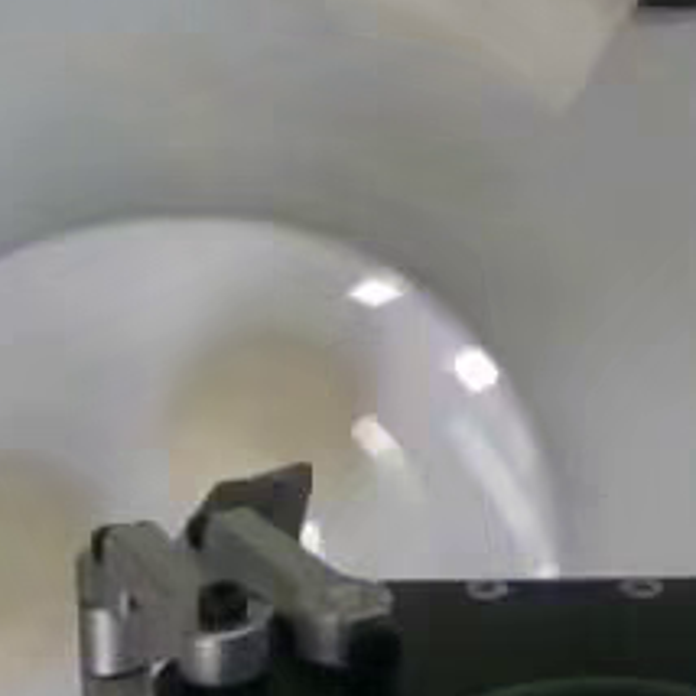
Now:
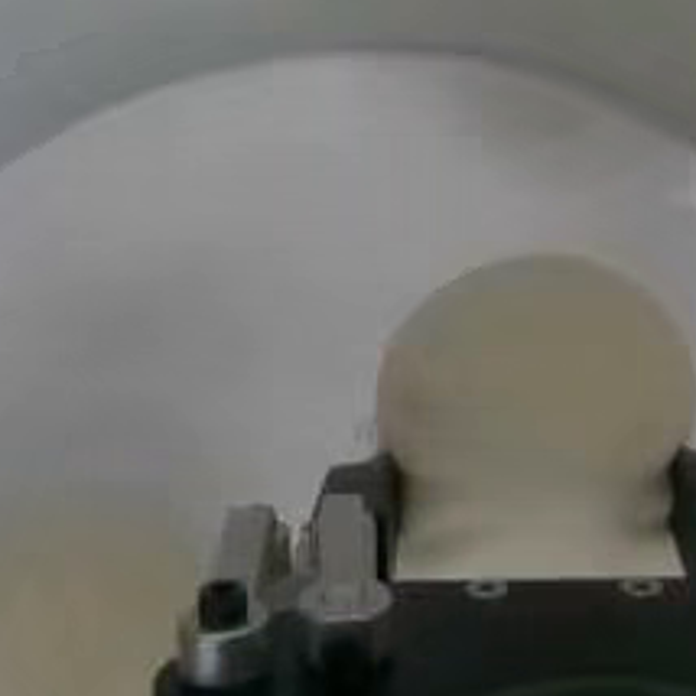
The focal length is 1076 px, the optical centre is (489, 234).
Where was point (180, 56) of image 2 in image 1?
[127, 195]
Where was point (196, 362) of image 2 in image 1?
[97, 397]
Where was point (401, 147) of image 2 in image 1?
[260, 287]
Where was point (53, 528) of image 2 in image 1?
out of view
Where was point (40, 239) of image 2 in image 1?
[16, 304]
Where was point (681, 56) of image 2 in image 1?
[458, 253]
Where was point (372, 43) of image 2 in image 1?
[256, 209]
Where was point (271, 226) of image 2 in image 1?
[165, 320]
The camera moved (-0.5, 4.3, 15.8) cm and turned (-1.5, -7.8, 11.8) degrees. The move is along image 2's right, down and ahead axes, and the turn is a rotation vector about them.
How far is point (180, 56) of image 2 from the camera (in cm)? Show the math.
Same point in image 1: (127, 195)
Lens distortion: small
With the camera's turn undone = (127, 195) rotated by (1.5, 7.8, -11.8) degrees = (280, 226)
Shift in y = 226 - 56 = 170 px
Pixels from centre = 226 - 234 = -8 px
Depth = (focal length * move down - pixels from centre * move ahead) / shift = (1076 * 4.3 - (-8) * 15.8) / 170 = (4626.8 - (-126.4)) / 170 = 4753.2 / 170 = 28.0 cm
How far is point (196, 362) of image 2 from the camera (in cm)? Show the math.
Same point in image 1: (97, 397)
Lens distortion: small
With the camera's turn undone = (97, 397) rotated by (1.5, 7.8, -11.8) degrees = (293, 422)
Shift in x = 293 - 196 = 97 px
Pixels from centre = 293 - 489 = -196 px
Depth = (focal length * move right - pixels from centre * move ahead) / shift = (1076 * (-0.5) - (-196) * 15.8) / 97 = (-538 - (-3096.8)) / 97 = 2558.8 / 97 = 26.4 cm
